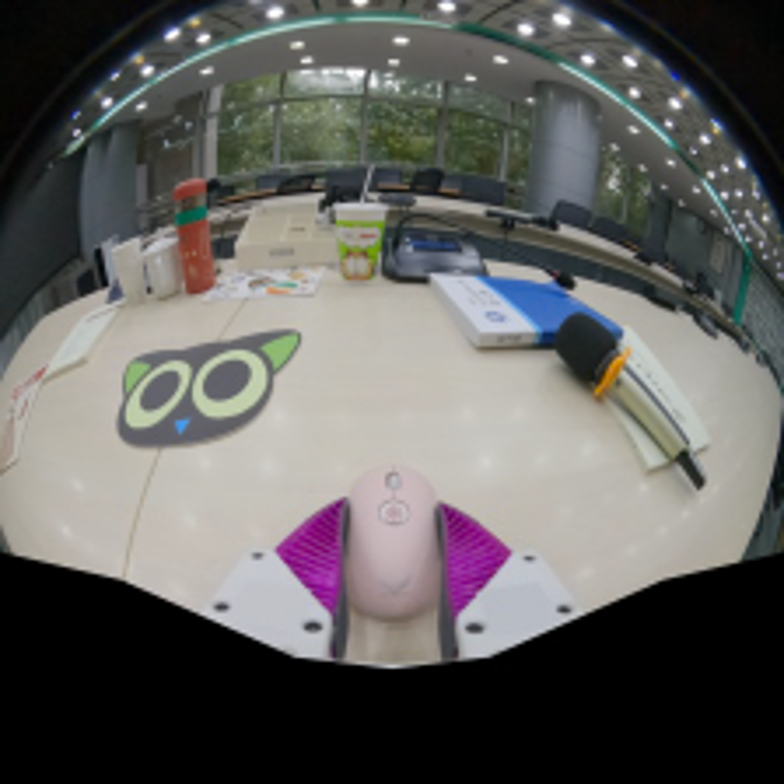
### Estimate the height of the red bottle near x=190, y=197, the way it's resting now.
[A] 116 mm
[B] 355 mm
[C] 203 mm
C

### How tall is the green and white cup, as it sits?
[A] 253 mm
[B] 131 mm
B

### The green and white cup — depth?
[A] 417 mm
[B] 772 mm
A

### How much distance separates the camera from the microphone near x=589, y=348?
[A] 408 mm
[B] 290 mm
B

